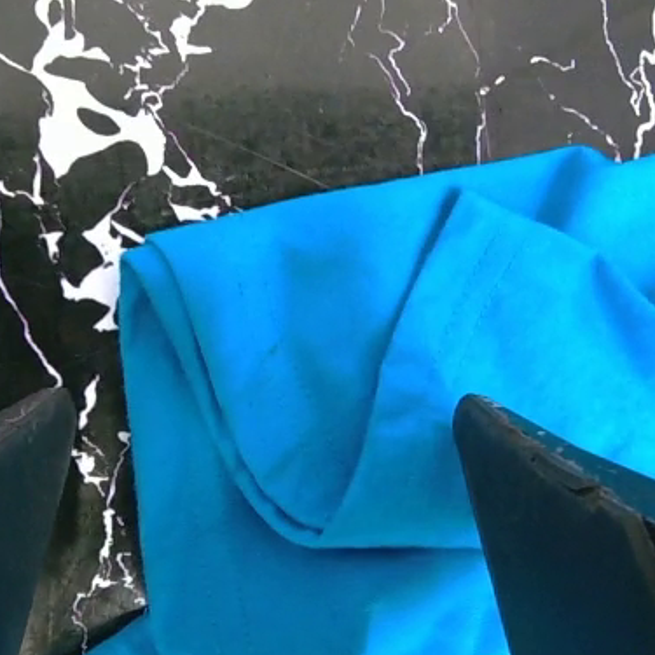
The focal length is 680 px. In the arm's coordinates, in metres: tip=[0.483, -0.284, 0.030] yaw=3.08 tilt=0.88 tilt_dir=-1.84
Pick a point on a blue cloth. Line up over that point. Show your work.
Blue cloth: pixel (638, 304)
Going straight down, the gripper lands at: (264, 412)
Gap right in the picture ≈ 0.086 m
Gap up in the picture ≈ 0.024 m
Picture right, in the arm's axes = (cos(yaw), sin(yaw)) = (cos(3.08), sin(3.08)) = (-0.998, 0.062)
Picture up, in the arm's axes = (-sin(yaw), cos(yaw)) = (-0.062, -0.998)
Move = gap right * picture right + gap up * picture up = 0.086 * (-0.998, 0.062) + 0.024 * (-0.062, -0.998) = (-0.087, -0.019) m
Goal = tip + move = (0.483, -0.284) + (-0.087, -0.019) = (0.396, -0.303) m
Length of the move = sqrt((-0.087)^2 + (-0.019)^2) = 0.089 m
Lined up before the move (within 0.02 m)? 0.089 >= 0.02, so no
